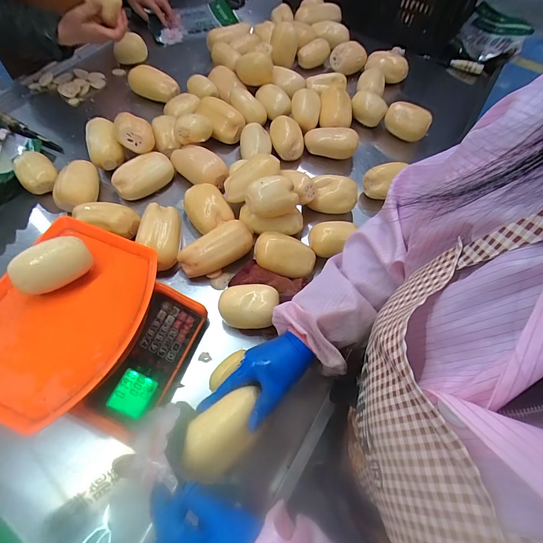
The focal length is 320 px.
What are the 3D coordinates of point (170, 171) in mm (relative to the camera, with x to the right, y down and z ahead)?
(-226, -224, 715)

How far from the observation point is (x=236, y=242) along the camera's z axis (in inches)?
23.72

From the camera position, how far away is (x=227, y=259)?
0.608 metres

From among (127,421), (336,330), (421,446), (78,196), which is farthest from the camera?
(78,196)

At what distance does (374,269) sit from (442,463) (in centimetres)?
25.1

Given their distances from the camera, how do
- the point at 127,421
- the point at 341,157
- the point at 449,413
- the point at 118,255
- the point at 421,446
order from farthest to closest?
the point at 341,157
the point at 118,255
the point at 127,421
the point at 421,446
the point at 449,413

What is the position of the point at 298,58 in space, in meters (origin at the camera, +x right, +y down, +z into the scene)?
(0.076, -0.608, 0.931)

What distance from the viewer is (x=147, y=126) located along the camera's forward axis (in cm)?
69.7

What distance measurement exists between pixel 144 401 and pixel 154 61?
2.985 ft

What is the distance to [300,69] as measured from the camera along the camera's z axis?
0.953 metres

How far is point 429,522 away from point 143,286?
43.7 cm

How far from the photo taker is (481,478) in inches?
6.97

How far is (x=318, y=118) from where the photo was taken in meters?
0.794

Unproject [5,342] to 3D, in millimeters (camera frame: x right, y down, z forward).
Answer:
(-370, 99, 436)

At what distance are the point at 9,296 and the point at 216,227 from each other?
346 mm

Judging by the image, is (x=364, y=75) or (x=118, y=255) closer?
(x=118, y=255)

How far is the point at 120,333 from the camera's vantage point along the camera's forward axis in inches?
17.74

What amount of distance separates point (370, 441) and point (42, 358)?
1.407ft

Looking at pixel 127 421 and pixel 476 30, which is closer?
pixel 127 421

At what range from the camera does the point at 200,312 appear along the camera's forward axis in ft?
1.823

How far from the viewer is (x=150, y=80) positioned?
805mm

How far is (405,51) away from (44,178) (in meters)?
1.054

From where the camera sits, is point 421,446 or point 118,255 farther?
point 118,255
